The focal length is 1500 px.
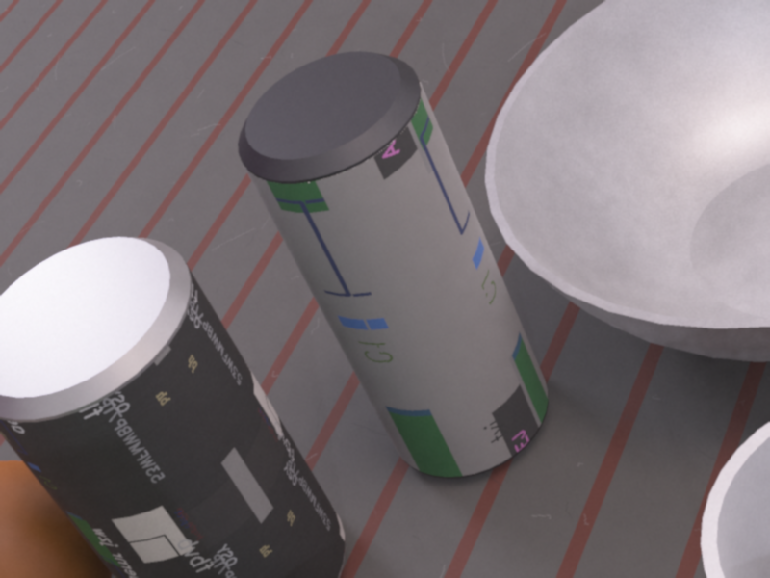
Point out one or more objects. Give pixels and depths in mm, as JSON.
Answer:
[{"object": "can", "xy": [397, 260], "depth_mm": 408}]

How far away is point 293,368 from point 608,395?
0.12 m

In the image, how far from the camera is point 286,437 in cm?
43.8

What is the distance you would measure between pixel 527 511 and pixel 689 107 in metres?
0.17

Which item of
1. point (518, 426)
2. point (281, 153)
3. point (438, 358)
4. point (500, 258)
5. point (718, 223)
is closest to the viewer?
point (281, 153)

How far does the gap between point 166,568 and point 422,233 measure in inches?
4.62

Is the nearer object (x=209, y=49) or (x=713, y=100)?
(x=713, y=100)

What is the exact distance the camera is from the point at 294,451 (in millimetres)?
441

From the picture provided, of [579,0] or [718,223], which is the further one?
[579,0]

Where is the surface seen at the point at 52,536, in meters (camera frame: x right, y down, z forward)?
(-0.099, 0.074, 0.448)

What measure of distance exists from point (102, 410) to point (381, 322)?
0.284 feet

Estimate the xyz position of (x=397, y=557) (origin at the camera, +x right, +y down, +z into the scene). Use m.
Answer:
(0.004, 0.082, 0.460)

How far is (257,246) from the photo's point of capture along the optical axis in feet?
1.96

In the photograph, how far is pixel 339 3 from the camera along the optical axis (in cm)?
71.2

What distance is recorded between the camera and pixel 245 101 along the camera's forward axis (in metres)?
0.68

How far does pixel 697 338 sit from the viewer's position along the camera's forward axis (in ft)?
1.35

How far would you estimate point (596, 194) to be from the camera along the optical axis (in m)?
0.51

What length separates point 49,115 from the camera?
73.3 cm
